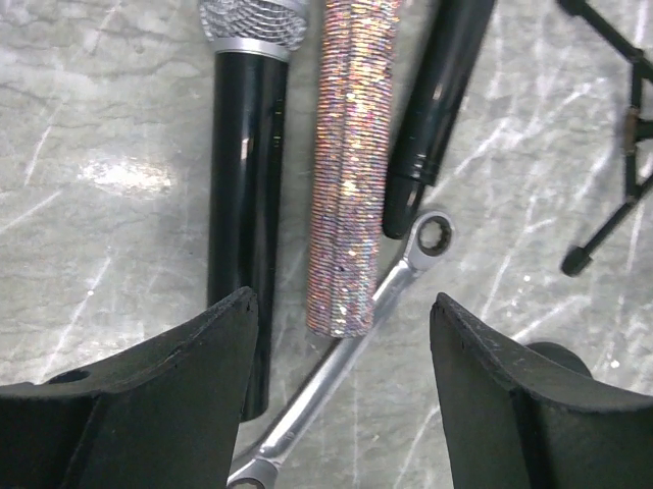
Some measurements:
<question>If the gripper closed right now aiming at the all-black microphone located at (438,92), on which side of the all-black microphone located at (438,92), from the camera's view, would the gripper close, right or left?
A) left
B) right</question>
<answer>A) left</answer>
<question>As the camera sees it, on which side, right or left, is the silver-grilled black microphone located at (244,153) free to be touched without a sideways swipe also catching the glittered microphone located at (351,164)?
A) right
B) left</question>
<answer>B) left</answer>
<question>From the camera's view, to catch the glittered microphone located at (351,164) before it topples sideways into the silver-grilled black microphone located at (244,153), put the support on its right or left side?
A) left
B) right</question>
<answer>A) left</answer>
